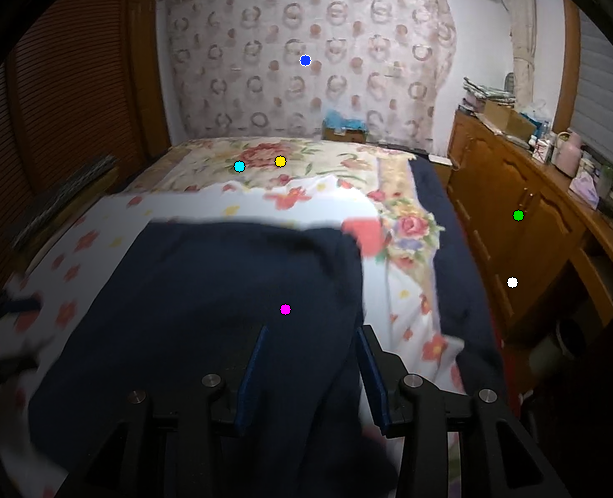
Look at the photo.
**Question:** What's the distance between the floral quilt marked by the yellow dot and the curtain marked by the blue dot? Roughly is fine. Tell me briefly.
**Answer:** roughly 1.06 meters

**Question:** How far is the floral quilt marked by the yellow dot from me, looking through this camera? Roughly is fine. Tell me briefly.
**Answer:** Roughly 1.08 meters from the viewpoint.

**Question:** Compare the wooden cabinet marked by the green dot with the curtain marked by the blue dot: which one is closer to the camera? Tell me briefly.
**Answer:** The wooden cabinet is closer to the camera.

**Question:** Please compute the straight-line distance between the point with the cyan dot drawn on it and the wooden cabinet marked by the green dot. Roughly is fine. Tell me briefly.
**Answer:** approx 1.25 meters

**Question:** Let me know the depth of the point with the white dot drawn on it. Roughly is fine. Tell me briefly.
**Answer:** Looks like 0.90 meters.

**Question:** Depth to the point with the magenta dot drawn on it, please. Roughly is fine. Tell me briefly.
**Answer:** Looks like 0.17 meters.

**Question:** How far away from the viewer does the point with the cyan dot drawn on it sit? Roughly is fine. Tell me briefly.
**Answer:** The camera is 1.06 meters from the point with the cyan dot drawn on it.

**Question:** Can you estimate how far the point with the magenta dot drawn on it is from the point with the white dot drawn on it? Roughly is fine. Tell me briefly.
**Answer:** approx 1.20 meters

